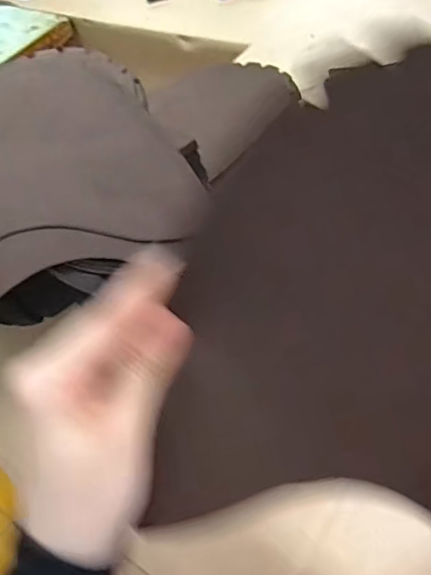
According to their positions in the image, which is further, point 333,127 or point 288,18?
point 288,18

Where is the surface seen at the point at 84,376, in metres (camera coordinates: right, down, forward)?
(-0.054, 0.037, 0.220)

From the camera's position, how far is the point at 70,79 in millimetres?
467

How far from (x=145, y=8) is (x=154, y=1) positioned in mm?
31

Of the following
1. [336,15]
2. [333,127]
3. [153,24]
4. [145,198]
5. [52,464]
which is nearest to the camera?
[52,464]

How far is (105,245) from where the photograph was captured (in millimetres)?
392

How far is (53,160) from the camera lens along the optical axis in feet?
1.410

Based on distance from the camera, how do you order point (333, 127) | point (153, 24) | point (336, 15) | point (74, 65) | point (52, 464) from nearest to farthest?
point (52, 464)
point (333, 127)
point (74, 65)
point (336, 15)
point (153, 24)

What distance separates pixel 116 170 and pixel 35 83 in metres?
0.135

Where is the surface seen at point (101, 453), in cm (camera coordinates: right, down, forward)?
(-4.7, 6.8, 21.8)

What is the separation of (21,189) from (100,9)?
2.850 feet

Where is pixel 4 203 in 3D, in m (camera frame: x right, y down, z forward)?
(-0.165, -0.066, 0.413)

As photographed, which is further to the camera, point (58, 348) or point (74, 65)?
point (74, 65)

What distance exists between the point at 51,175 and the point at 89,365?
0.815ft

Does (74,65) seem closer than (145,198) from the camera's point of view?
No

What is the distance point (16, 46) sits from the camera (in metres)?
1.066

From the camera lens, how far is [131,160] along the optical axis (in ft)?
1.374

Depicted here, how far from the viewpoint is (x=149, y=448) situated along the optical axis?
227 millimetres

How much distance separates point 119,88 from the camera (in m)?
0.457

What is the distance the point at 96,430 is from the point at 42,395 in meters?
0.027

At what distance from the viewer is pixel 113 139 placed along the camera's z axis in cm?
43.1

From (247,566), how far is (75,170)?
12.71 inches

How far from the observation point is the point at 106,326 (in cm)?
22.3
